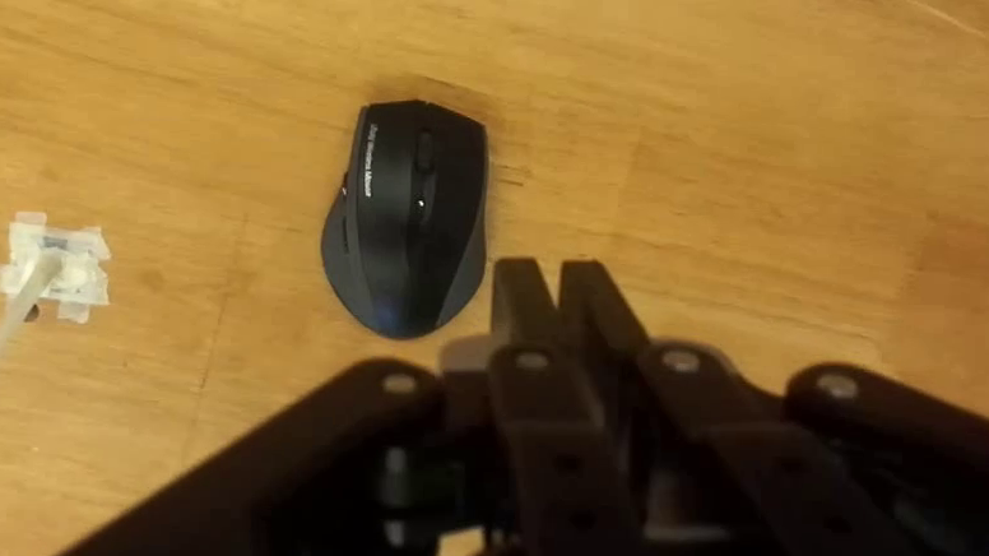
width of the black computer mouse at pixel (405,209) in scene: 67 mm.
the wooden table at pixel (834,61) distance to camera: 409 mm.
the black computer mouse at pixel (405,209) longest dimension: 101 mm.
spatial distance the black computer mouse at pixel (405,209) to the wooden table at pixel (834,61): 202 mm.
